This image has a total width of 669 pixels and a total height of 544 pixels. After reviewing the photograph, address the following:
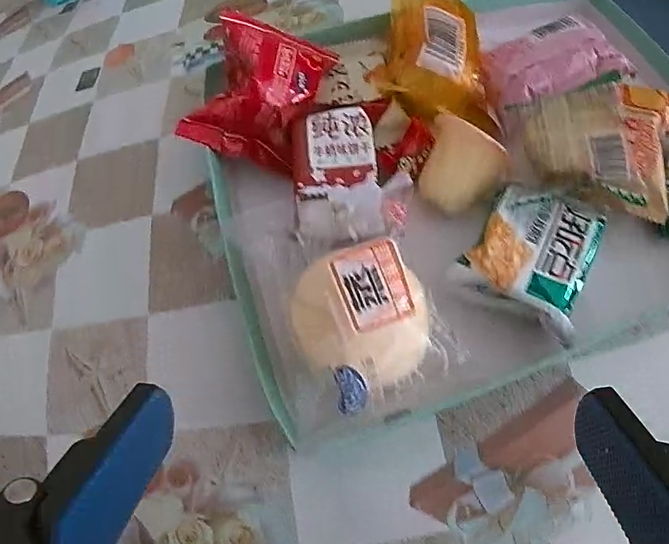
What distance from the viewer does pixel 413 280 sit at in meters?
0.18

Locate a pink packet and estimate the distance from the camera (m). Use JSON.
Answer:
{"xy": [559, 57], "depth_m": 0.218}

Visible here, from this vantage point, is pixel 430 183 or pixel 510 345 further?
pixel 430 183

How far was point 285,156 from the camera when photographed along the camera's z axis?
0.813ft

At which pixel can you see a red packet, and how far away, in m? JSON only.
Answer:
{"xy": [267, 84], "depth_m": 0.228}

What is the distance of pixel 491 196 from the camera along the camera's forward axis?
224 millimetres

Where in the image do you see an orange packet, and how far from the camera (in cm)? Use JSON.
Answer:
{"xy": [437, 49], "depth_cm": 22.1}

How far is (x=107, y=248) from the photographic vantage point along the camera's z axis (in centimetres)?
25.9

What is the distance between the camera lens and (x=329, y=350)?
169mm

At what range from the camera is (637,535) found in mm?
68

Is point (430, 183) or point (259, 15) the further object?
point (259, 15)

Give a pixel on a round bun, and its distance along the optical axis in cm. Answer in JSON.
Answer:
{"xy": [362, 313], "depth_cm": 16.6}

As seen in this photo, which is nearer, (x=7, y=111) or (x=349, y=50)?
(x=349, y=50)

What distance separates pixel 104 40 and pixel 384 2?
0.24 meters

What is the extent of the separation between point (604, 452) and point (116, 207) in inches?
10.86

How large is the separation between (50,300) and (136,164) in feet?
0.33

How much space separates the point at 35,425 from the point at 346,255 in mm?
194

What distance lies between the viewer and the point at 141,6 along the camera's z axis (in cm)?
37.5

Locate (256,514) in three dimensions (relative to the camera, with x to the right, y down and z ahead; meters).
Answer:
(-0.034, 0.103, 0.186)

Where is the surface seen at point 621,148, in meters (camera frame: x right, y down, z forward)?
(0.124, -0.053, 0.179)

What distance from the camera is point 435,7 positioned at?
9.37 inches
